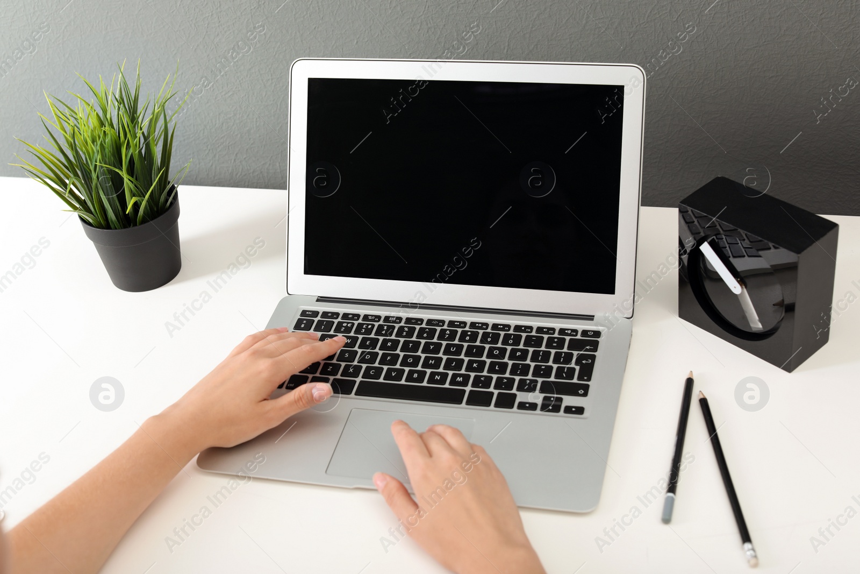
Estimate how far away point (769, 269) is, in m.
0.743
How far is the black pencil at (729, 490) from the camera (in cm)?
60.7
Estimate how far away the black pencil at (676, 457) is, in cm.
64.4
